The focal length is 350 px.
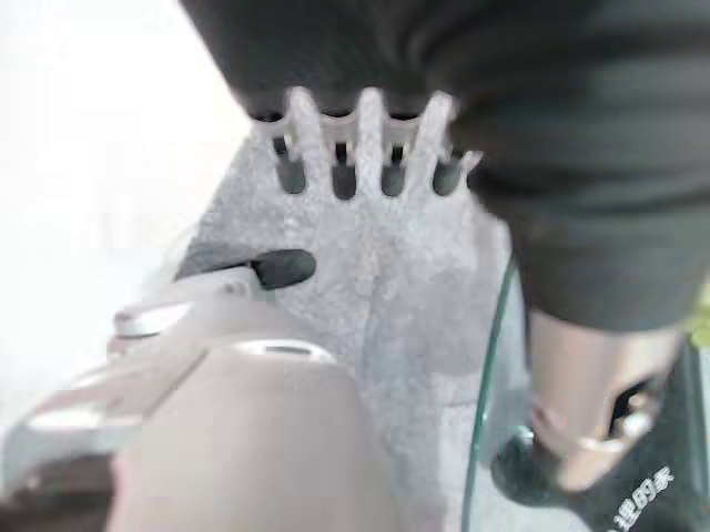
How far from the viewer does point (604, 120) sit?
0.04 meters

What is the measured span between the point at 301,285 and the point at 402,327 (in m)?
0.20

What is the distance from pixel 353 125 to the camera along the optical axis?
11.8 cm

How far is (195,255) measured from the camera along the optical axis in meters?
0.62

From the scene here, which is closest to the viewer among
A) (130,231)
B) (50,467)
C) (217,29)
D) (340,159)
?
(217,29)

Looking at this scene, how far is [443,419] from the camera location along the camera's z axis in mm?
627

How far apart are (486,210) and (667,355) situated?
0.04 m

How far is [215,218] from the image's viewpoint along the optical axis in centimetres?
62.6

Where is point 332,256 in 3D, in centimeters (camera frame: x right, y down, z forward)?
(-6.2, -5.0, 64.3)

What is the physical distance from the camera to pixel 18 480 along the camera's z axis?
0.08 m

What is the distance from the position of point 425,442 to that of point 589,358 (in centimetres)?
63.5

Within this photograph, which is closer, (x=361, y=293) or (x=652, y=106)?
(x=652, y=106)

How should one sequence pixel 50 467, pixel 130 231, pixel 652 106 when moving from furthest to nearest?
pixel 130 231 → pixel 50 467 → pixel 652 106

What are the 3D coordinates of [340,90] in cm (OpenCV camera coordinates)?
(-0.6, -4.3, 7.8)

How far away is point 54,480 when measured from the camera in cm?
8.3

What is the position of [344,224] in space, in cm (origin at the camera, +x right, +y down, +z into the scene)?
(-3.9, -10.9, 64.3)

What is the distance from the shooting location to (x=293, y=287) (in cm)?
63.5

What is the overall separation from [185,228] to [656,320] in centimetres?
67.6

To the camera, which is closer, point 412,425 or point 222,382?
point 222,382

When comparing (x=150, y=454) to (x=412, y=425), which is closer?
(x=150, y=454)

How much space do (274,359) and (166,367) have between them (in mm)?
40

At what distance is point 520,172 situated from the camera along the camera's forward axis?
51mm
